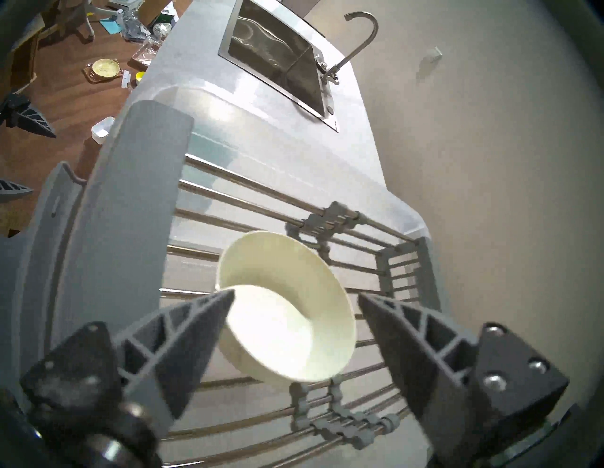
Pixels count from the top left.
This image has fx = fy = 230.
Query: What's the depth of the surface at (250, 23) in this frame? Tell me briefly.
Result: Measured from the camera, the surface at (250, 23) is 66.4 centimetres away.
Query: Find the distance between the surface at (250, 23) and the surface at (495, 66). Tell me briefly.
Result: The estimated distance from the surface at (495, 66) to the surface at (250, 23) is 102.1 centimetres.
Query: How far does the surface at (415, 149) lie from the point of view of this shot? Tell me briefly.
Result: The surface at (415, 149) lies at roughly 104.0 centimetres from the camera.
